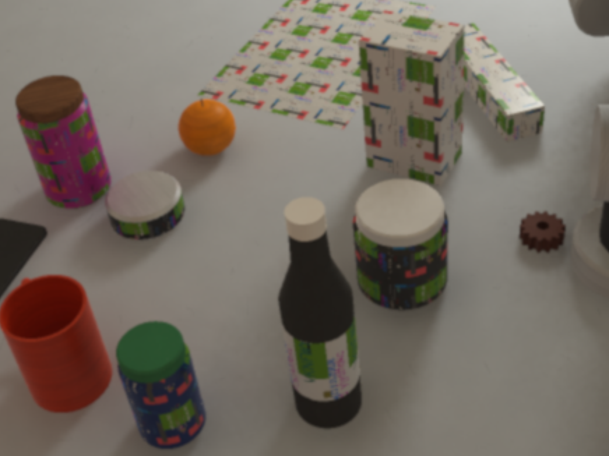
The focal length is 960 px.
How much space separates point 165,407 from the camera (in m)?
0.80

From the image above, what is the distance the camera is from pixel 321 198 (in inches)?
41.97

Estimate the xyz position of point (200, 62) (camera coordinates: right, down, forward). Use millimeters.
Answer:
(-141, -226, 1292)

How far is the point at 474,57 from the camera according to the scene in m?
1.17

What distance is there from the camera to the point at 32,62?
4.380ft

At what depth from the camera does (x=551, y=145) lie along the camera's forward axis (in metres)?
1.10

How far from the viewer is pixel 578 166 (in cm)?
106.5

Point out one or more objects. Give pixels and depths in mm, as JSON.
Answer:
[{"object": "jar", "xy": [63, 141], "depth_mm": 1022}, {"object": "gear", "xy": [542, 232], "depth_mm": 972}, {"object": "bottle", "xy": [319, 322], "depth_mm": 751}]

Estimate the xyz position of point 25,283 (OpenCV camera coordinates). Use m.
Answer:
(-0.254, 0.051, 0.865)

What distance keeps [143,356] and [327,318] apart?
156mm

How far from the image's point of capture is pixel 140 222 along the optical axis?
1020 millimetres

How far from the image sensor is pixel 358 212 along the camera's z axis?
896mm

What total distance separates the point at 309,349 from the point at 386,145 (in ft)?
1.16
